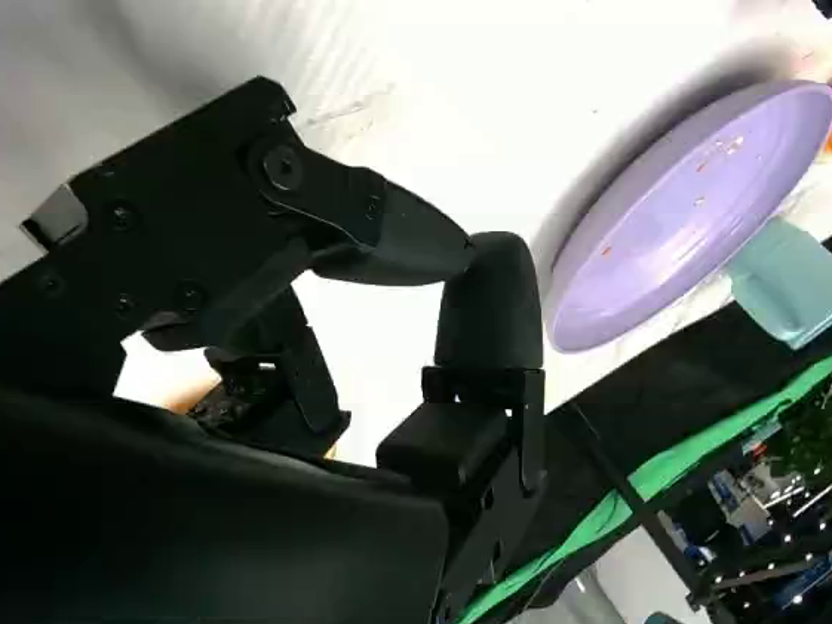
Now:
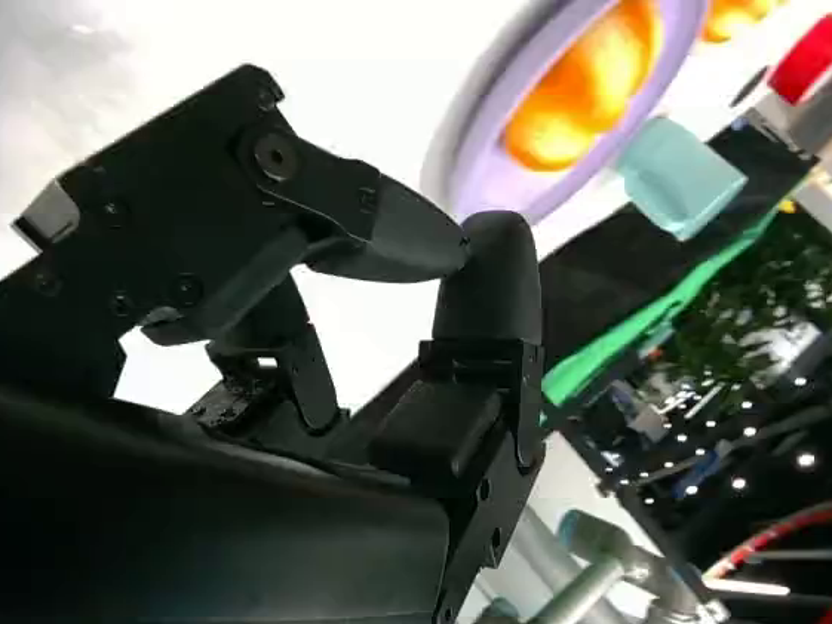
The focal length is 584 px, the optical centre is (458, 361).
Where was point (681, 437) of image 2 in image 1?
[787, 537]
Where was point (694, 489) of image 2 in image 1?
[801, 600]
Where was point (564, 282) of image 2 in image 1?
[662, 373]
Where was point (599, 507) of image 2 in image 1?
[688, 617]
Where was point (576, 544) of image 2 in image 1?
out of view
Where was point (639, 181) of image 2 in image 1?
[748, 284]
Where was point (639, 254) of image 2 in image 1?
[747, 348]
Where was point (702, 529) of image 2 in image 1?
out of view
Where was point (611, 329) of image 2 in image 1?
[712, 426]
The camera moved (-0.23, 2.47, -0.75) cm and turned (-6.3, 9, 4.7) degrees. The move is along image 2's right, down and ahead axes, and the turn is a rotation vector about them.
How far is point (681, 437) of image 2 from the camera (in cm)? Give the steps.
In image 1: (787, 537)
Lens distortion: small
Corrected for the turn = (787, 537) rotated by (6.3, -9, -4.7) degrees = (679, 438)
Shift in x = 679 - 681 = -2 px, too small to triangulate
Estimated depth: about 449.4 cm
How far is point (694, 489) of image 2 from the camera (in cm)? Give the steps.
In image 1: (801, 600)
Lens distortion: small
Corrected for the turn = (801, 600) rotated by (6.3, -9, -4.7) degrees = (692, 491)
Shift in x = 692 - 694 = -2 px, too small to triangulate
Estimated depth: about 478.8 cm
